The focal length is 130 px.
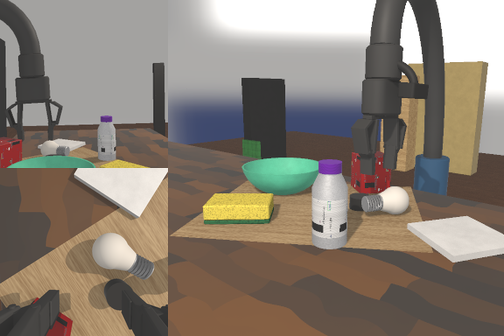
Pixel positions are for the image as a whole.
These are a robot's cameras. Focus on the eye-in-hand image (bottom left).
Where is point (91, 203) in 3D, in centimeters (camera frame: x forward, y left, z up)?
(17.9, -1.0, 6.8)

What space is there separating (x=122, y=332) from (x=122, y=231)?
0.485ft

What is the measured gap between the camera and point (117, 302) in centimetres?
16.2

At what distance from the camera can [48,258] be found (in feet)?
0.597

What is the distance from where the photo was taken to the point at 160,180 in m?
0.168

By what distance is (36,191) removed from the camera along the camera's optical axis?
0.588ft

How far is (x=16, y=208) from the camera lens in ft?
0.591

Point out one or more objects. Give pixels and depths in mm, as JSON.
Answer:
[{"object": "cylinder", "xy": [115, 292], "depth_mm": 161}, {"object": "bulb", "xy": [120, 256], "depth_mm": 137}]

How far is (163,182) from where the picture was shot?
17.7 cm

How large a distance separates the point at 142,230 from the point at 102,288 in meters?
0.102

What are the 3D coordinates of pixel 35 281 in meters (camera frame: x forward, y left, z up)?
(0.183, 0.069, -0.042)

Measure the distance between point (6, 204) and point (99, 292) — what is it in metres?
0.179

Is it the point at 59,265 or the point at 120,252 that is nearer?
the point at 120,252

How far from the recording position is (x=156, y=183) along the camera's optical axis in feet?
0.553

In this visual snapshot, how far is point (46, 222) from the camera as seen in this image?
180 millimetres

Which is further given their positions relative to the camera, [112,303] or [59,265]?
[59,265]

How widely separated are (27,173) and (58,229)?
87mm
